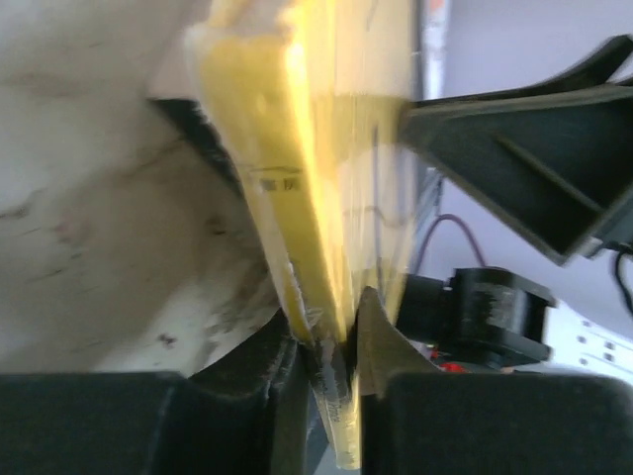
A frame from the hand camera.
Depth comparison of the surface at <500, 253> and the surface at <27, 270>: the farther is the surface at <500, 253>.
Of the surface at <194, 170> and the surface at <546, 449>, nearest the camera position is the surface at <546, 449>.
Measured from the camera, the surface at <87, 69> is 0.114 m away.
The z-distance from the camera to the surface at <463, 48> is 0.541 m.
